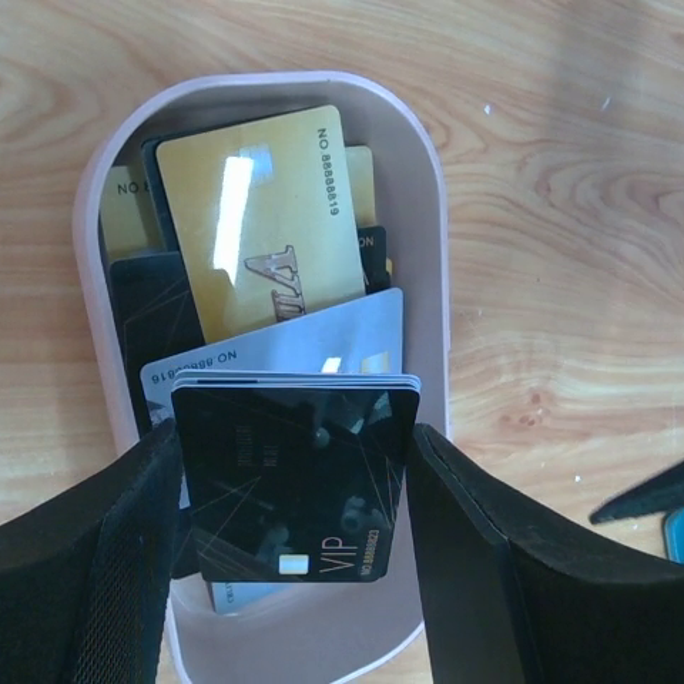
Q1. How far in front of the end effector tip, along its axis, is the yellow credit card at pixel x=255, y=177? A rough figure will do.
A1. 6 centimeters along the approach axis.

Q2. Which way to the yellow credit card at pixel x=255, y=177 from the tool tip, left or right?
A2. Left, as far as I can tell.

